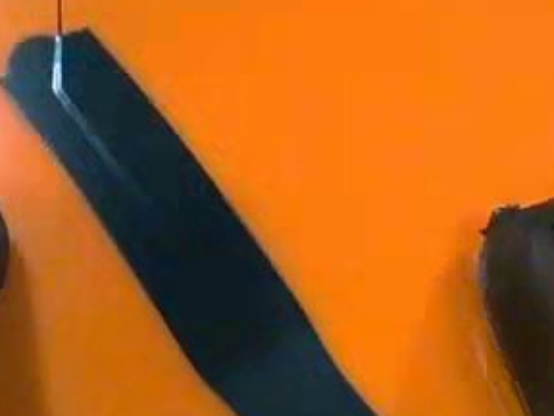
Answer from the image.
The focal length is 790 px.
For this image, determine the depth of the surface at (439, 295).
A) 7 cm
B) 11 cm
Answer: B
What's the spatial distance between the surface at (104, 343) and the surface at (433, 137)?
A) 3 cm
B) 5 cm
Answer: B
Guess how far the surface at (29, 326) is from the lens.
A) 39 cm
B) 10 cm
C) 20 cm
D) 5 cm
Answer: B
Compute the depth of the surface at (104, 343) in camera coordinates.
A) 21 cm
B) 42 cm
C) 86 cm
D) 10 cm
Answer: D
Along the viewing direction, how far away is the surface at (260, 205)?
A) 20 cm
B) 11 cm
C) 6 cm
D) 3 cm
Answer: B
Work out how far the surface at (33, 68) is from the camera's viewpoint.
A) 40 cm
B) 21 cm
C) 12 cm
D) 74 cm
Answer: C
